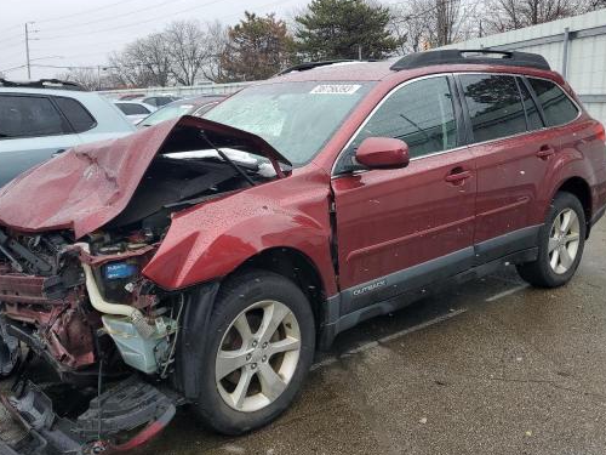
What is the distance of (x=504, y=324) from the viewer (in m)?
4.43

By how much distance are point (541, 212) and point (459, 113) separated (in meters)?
1.18

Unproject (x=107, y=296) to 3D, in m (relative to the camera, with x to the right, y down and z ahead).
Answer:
(-0.86, 0.30, 2.57)

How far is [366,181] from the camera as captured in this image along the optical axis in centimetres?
339

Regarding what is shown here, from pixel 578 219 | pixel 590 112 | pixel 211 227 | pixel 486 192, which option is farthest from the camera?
pixel 590 112

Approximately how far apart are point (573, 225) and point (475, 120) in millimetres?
1592

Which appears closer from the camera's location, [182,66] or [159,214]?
[159,214]

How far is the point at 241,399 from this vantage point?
114 inches

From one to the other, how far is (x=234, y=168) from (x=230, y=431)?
1.32 metres

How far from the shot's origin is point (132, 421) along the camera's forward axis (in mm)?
2510

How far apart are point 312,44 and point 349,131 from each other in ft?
120

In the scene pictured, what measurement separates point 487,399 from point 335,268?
114cm

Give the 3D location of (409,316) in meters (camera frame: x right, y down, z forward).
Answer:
(0.81, 0.67, 4.56)

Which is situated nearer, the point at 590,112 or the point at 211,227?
the point at 211,227

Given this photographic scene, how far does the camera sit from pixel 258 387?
3.09 metres

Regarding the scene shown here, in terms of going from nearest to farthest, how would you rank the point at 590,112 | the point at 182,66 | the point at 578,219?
the point at 578,219
the point at 590,112
the point at 182,66

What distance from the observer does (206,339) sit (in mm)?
2677

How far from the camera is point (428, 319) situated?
450 centimetres

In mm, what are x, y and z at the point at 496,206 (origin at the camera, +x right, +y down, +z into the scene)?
(1360, -144, 4262)

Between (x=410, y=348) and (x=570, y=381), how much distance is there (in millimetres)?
963

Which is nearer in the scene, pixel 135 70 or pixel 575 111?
pixel 575 111

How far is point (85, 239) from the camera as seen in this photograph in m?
2.68

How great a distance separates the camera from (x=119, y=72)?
244 ft
